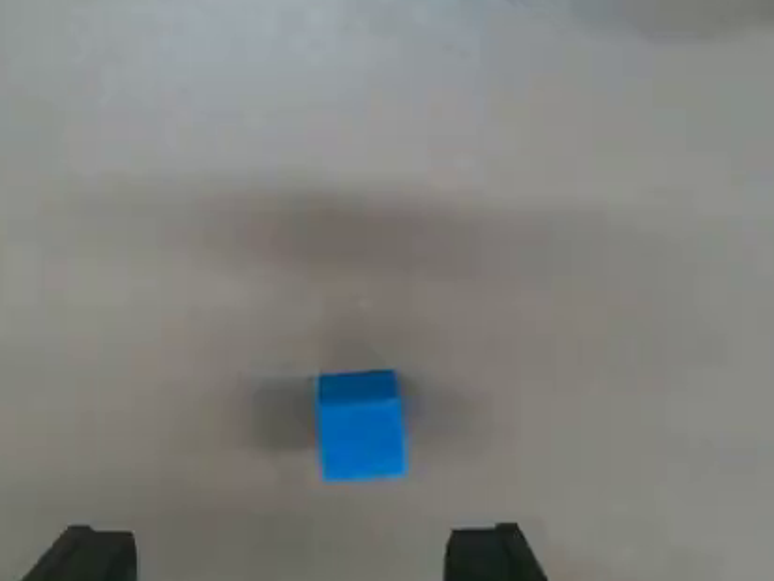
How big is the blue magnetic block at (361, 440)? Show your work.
True size: about 4.5 cm
Opposite edges: (357, 374), (364, 478)
Size in the image = sqrt((364 - 357)^2 + (478 - 374)^2) = 104 px
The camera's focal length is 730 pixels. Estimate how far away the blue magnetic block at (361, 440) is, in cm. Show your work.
Distance from the camera = focal length * true size / size in the image = 730 * 4.5 / 104 = 31.6 cm
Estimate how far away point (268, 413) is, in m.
0.334
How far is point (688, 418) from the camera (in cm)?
33.7
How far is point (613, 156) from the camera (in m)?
0.301
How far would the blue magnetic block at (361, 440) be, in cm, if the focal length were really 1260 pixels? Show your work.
Distance from the camera = focal length * true size / size in the image = 1260 * 4.5 / 104 = 54.5 cm
